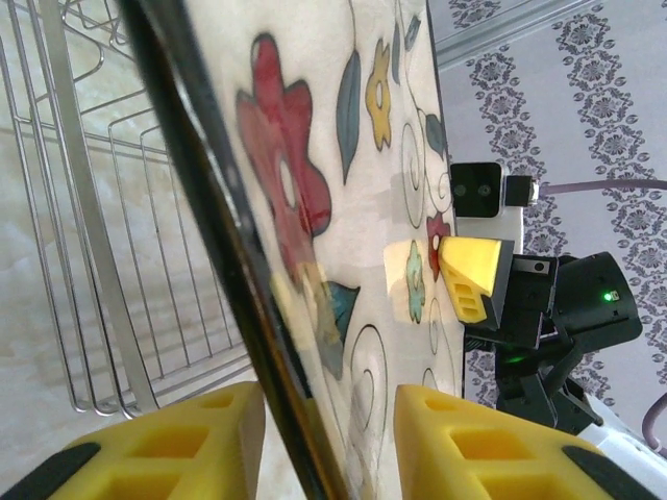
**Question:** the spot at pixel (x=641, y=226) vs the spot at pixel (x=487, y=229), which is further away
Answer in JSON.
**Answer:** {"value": "spot at pixel (x=641, y=226)"}

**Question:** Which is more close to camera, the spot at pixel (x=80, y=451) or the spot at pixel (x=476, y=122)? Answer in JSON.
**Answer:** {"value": "spot at pixel (x=80, y=451)"}

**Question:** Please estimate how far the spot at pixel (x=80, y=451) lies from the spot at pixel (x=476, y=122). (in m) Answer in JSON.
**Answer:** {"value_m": 0.74}

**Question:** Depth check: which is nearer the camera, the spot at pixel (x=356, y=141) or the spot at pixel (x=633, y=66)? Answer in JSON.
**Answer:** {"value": "spot at pixel (x=356, y=141)"}

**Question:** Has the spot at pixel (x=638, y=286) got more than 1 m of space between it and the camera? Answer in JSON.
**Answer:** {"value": false}

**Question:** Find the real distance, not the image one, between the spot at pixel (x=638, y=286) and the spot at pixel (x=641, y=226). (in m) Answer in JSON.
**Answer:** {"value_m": 0.09}

